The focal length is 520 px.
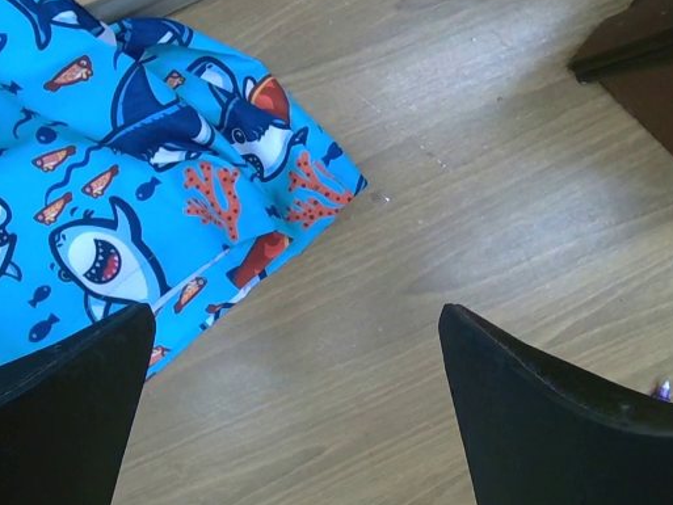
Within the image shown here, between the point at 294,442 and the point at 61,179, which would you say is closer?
the point at 61,179

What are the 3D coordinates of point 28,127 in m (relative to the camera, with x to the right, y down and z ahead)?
(-0.153, -0.062, 0.247)

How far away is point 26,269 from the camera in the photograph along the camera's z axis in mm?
268

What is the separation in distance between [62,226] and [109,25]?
0.348ft

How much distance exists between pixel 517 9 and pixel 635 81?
7.4 cm

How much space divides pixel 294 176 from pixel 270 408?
0.445 feet

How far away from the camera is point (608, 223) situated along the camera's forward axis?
0.310 meters

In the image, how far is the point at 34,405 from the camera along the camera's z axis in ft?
0.285

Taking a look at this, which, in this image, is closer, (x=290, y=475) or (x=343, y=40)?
(x=343, y=40)

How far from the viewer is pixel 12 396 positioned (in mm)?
82

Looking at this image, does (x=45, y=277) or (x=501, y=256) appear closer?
(x=45, y=277)

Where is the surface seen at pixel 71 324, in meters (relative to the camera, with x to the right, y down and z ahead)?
(-0.145, 0.040, 0.275)

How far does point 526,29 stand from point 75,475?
0.298 m

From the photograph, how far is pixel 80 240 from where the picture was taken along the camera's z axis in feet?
0.886

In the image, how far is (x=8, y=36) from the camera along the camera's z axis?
0.677 feet

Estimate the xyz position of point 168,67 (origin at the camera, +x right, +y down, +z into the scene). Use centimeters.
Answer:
(-8.6, -9.4, 25.7)

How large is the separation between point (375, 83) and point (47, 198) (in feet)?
0.614

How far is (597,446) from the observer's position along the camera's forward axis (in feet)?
0.225

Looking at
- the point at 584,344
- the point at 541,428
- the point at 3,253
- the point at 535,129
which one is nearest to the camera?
the point at 541,428

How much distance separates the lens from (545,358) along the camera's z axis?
0.102 metres

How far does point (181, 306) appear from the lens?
0.915 feet

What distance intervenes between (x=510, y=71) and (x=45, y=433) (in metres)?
0.284

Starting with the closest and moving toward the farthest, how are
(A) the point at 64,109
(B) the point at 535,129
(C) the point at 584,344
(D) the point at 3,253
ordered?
(A) the point at 64,109, (D) the point at 3,253, (B) the point at 535,129, (C) the point at 584,344
